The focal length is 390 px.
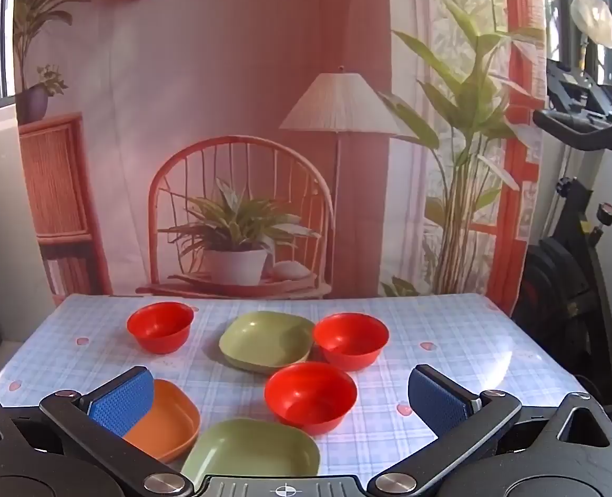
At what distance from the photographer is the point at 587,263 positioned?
0.771 m

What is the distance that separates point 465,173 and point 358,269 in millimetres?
334

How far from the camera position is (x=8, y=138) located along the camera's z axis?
42.73 inches

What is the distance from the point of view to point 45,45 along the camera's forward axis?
0.658m

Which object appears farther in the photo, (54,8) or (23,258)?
(23,258)

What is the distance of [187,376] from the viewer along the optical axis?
22.27 inches

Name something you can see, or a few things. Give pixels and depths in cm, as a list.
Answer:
- green plate (266,340): 65.8 cm
- exercise bike (578,245): 81.1 cm
- orange plate (167,422): 46.6 cm
- checked table (457,339): 65.2 cm
- printed backdrop cloth (246,118): 76.0 cm

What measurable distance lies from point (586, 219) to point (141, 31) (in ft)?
3.628

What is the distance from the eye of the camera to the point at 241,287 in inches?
35.55

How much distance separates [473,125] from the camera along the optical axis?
77.9 cm

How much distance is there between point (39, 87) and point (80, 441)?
94.1 cm

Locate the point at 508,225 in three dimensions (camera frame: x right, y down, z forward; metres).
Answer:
(0.490, -0.063, 0.864)

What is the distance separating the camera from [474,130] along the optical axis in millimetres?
783

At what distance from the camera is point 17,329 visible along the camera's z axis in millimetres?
1369

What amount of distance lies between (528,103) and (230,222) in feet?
2.421

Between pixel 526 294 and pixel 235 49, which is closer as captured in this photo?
pixel 235 49

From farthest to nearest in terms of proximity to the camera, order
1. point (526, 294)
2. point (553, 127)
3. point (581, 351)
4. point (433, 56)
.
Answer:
point (526, 294) → point (581, 351) → point (433, 56) → point (553, 127)

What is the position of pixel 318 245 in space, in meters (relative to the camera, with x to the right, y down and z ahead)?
(0.029, -0.008, 0.882)
